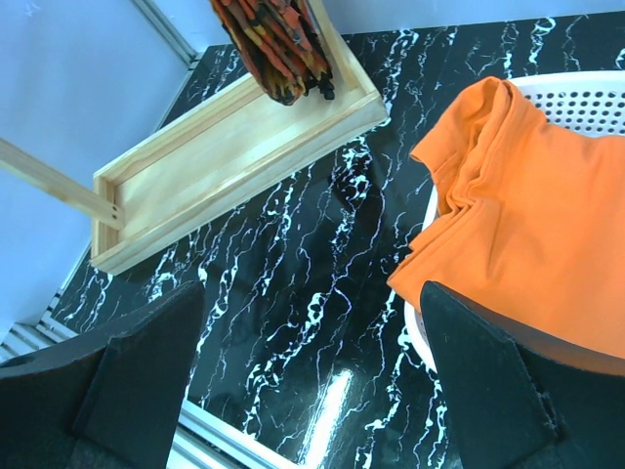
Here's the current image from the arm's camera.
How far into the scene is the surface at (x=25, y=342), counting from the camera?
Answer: 28.8 inches.
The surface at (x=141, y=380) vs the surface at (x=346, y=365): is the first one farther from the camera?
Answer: No.
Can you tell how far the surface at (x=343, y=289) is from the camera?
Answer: 20.3 inches.
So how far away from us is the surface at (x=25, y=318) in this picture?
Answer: 30.5 inches.
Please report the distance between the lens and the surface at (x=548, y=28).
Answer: 22.0 inches.
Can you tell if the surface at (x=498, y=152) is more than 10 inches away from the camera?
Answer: Yes.
